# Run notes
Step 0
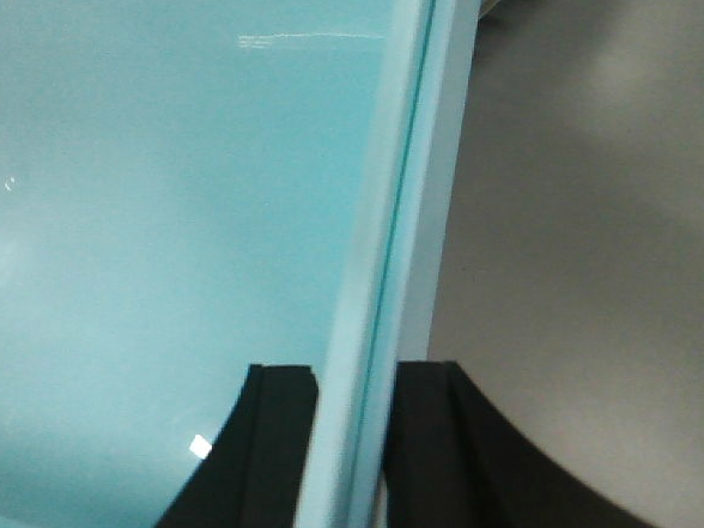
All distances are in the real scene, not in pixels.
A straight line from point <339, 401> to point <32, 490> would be 6 inches long.
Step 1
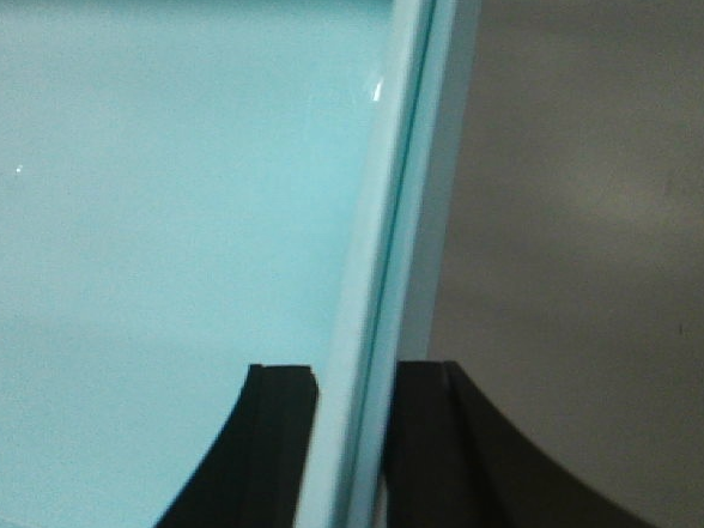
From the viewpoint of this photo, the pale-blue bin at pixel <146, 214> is 8 inches away.
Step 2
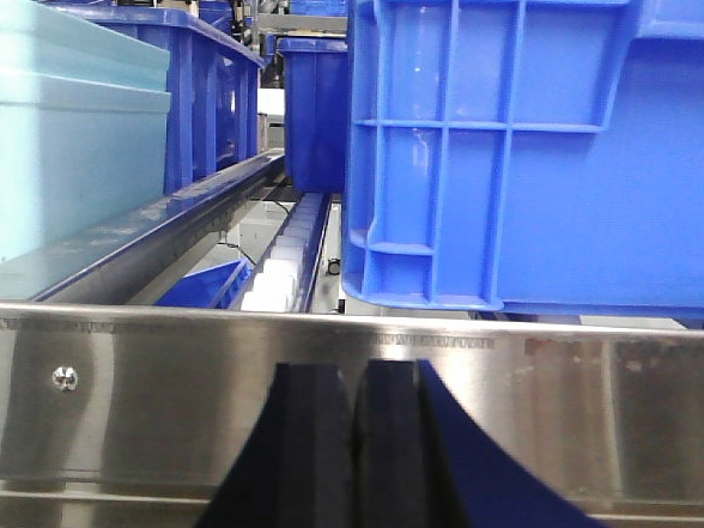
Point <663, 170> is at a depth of 10 inches.
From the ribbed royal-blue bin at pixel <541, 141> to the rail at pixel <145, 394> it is 7 inches.
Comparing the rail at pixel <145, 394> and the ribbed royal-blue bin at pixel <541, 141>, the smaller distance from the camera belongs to the rail.
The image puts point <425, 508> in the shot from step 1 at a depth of 3 inches.
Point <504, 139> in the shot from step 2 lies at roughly 10 inches from the camera.
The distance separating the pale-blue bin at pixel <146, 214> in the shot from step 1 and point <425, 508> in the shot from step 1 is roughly 7 inches.
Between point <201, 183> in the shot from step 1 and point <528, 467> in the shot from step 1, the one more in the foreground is point <528, 467> in the shot from step 1.
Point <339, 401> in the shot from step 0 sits 4 inches from the camera.
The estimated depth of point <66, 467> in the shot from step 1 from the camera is 8 inches.
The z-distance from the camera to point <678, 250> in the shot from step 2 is 10 inches.
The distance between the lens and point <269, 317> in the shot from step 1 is 8 inches.
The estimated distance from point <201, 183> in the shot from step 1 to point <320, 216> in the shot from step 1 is 2 inches.
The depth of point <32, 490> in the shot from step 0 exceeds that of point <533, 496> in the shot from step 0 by 5 inches.
